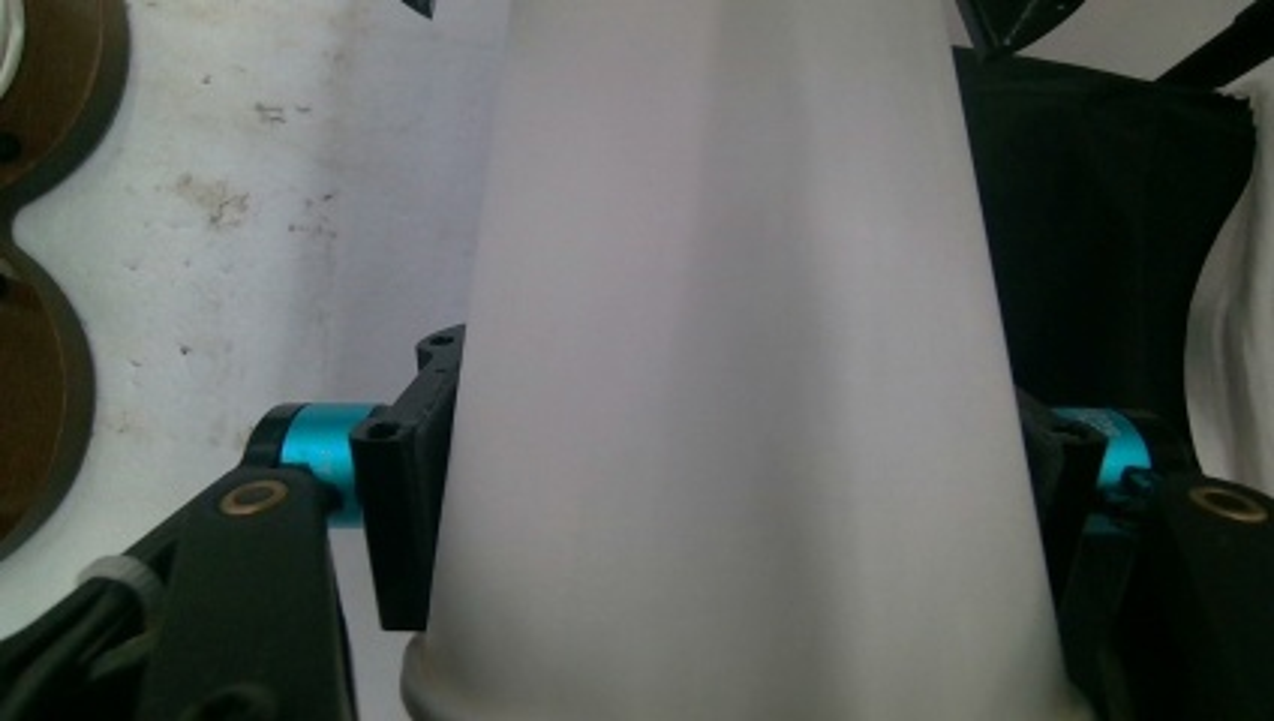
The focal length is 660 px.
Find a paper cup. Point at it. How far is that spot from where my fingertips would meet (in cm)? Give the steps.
Where the fingertips would meet: at (692, 403), depth ≈ 11.4 cm
Paper cup: at (737, 374), depth ≈ 6.4 cm
Forward = object depth − fingertip depth = 6.4 − 11.4 = -5.0 cm
Right of the fingertips ≈ 0.0 cm
Down from the fingertips ≈ -0.6 cm
Straight-line distance = √(forward² + right² + down²) = √((-5.0)² + 0.0² + (-0.6)²) = 5.0 cm
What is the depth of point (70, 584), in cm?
18.0
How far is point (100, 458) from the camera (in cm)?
18.2
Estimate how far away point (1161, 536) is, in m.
0.066
